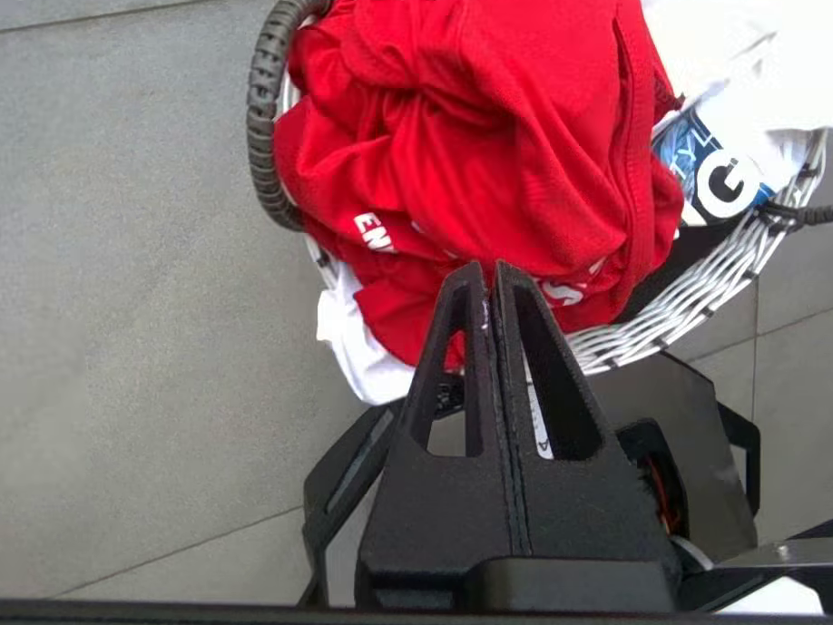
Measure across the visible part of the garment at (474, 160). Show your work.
Actual size ≈ 16.9 cm
Endpoints: (281, 175), (648, 148)
Apparent size = sqrt((648 - 281)^2 + (175 - 148)^2) = 368 px
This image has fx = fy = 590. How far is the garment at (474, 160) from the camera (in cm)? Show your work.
Distance from the camera = focal length * actual size / apparent size = 590 * 16.9 / 368 = 27.1 cm
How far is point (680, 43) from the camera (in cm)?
34.8
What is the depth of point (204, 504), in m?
0.723
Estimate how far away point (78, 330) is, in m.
0.612
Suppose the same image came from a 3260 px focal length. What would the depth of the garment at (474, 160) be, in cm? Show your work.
Distance from the camera = focal length * actual size / apparent size = 3260 * 16.9 / 368 = 149.7 cm
